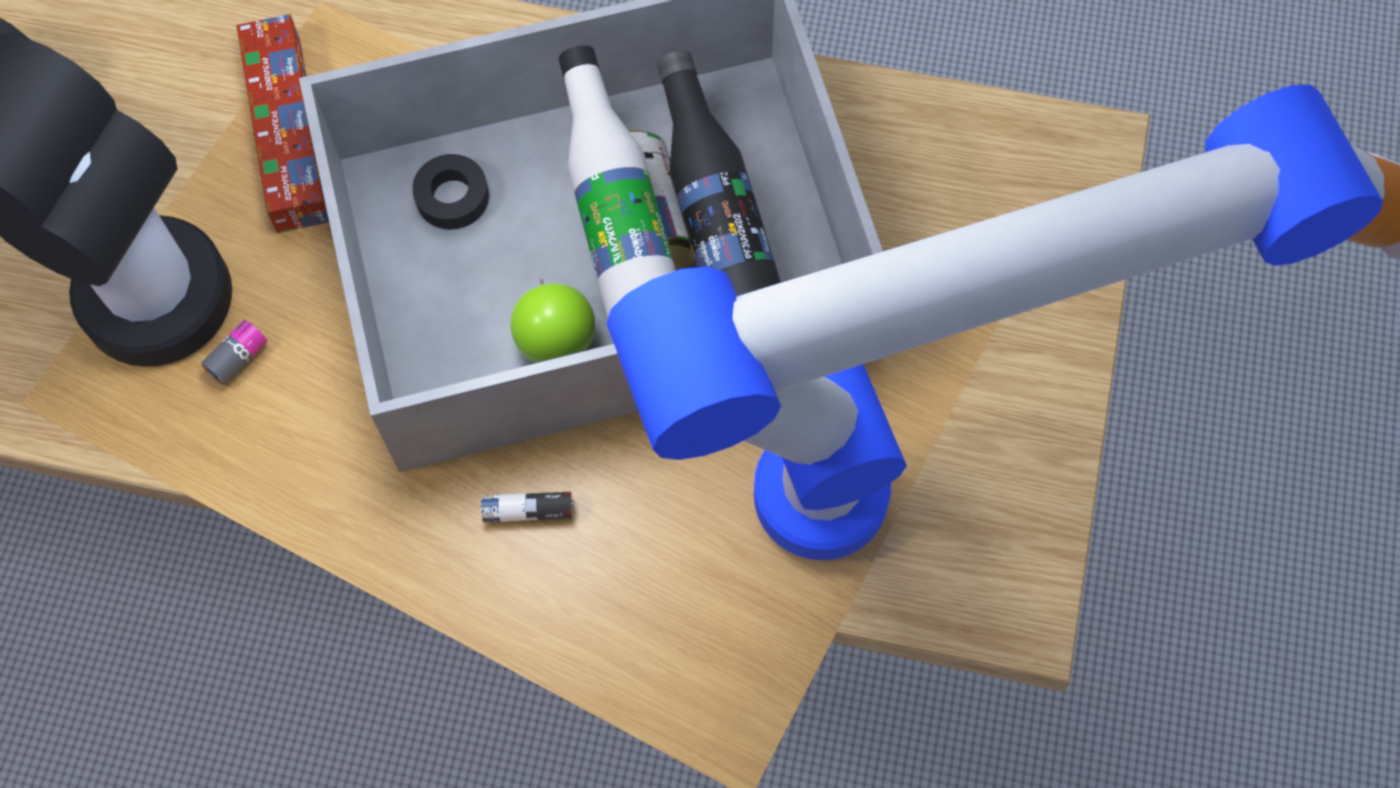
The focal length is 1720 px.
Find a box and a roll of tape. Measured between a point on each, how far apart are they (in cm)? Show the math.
Box: pixel (281, 123), depth: about 144.8 cm
Roll of tape: pixel (441, 175), depth: about 145.1 cm
Gap in the image plane: about 14.1 cm
Depth gap = 145.1 - 144.8 = 0.3 cm
Distance = sqrt(gap in the image plane^2 + depth gap^2) = sqrt(14.1^2 + 0.3^2) = 14.1 cm
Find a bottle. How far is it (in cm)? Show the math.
Pixel: (713, 184)
Edge pixels: (673, 184), (743, 162)
Apparent span = sqrt((743 - 673)^2 + (184 - 162)^2) = 73 px
Physical span: about 5.7 cm
Distance from the camera = focal length * physical span / apparent span = 1720 * 5.7 / 73 = 134.3 cm
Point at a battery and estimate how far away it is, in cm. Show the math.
Pixel: (527, 506)
Edge pixels: (481, 508), (573, 504)
Apparent span = sqrt((573 - 481)^2 + (508 - 504)^2) = 92 px
Physical span: about 7.1 cm
Distance from the camera = focal length * physical span / apparent span = 1720 * 7.1 / 92 = 132.7 cm
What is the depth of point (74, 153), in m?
1.200
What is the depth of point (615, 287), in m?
1.292
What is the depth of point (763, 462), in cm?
132.7
